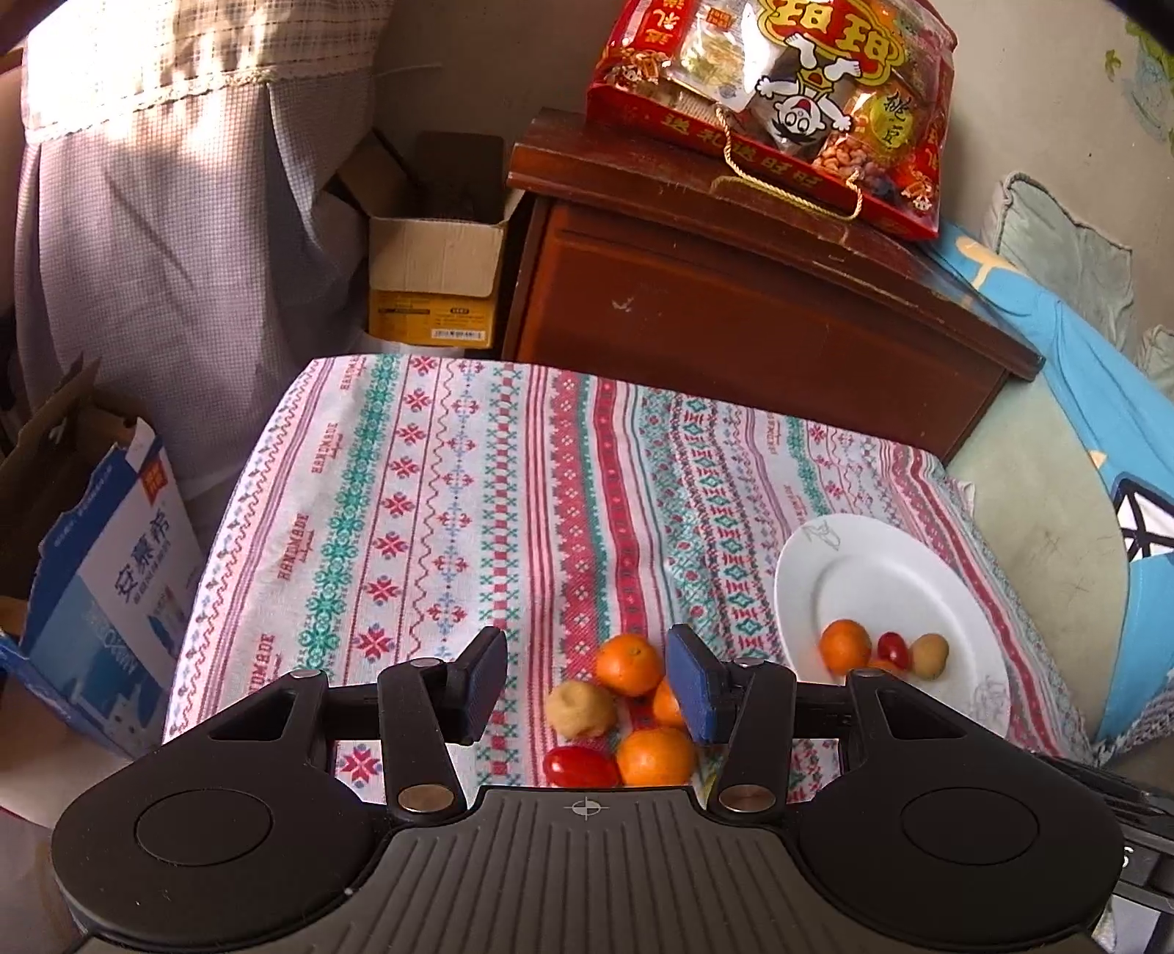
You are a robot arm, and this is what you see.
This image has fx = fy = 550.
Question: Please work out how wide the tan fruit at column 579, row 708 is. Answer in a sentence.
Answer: Edge to edge, the tan fruit at column 579, row 708 spans 29mm.

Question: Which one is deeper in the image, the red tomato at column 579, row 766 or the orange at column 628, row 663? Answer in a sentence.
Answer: Of the orange at column 628, row 663 and the red tomato at column 579, row 766, the one farther from the camera is the orange.

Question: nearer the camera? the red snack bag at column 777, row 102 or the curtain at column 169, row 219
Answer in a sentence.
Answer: Of the red snack bag at column 777, row 102 and the curtain at column 169, row 219, the camera is closer to the curtain.

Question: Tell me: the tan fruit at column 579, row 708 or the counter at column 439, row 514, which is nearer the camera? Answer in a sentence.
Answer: The nearer to the camera, of the tan fruit at column 579, row 708 and the counter at column 439, row 514, is the tan fruit.

